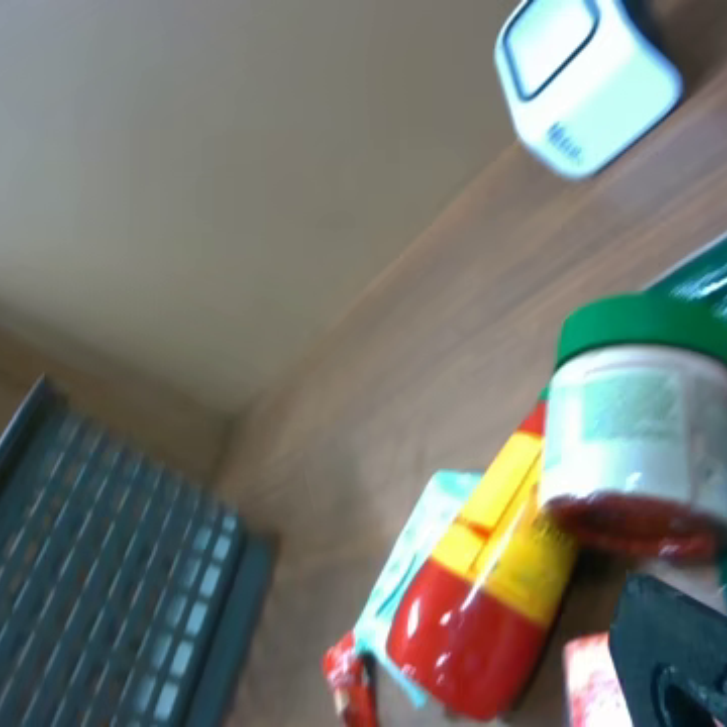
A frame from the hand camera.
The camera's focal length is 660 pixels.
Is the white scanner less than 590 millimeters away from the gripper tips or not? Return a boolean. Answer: true
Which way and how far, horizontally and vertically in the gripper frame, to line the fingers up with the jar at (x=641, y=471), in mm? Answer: right 114 / down 52
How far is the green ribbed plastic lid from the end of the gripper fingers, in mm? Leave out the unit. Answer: 199
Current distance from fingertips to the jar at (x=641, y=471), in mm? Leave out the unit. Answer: 167
